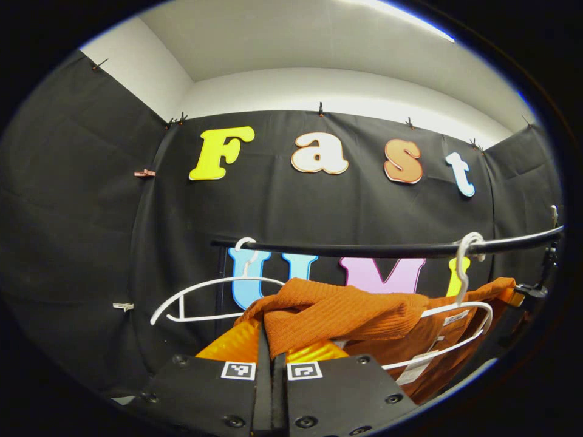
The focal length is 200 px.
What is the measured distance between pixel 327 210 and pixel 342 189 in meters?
0.117

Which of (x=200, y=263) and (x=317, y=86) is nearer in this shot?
(x=200, y=263)

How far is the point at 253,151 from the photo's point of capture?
0.787m

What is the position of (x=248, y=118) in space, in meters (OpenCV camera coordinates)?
(-0.209, -0.588, 0.858)

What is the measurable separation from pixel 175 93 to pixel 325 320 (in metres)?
2.443

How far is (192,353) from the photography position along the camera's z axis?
581mm

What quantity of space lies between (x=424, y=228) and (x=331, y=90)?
1.553 m

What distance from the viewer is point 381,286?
0.611 m

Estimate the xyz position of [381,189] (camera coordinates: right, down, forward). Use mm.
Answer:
(357, -130, 707)

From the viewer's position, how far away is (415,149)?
73.3cm

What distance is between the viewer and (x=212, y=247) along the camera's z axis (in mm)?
693

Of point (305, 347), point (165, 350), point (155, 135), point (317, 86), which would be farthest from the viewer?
point (317, 86)

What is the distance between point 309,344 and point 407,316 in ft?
0.252

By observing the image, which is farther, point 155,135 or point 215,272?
point 155,135

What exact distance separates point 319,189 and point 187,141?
74.0cm

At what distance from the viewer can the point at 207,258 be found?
683 mm

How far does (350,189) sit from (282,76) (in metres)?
1.773

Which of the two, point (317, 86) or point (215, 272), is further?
point (317, 86)

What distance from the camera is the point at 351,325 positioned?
0.321 feet

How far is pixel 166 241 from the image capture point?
0.709 metres

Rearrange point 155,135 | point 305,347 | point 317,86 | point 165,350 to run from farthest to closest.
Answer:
point 317,86
point 155,135
point 165,350
point 305,347

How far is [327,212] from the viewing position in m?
0.698

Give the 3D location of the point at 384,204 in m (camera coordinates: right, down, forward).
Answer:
(0.359, -0.061, 0.691)
